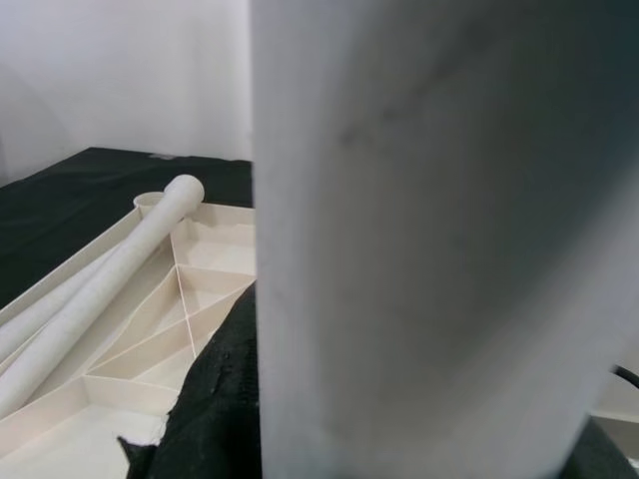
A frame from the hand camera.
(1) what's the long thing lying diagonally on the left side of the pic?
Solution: a white tube or pole
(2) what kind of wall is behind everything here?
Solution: It's a plain white wall.
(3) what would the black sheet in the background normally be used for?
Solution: covering a surface
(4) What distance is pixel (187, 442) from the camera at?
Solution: 5.8 cm
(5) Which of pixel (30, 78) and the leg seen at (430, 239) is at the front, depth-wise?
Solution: The leg seen at (430, 239)
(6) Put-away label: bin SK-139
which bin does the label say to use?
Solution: The label says bin SK-139.
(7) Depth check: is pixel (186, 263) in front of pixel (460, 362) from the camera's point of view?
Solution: No
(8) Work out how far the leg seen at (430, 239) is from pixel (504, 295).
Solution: 1.2 cm
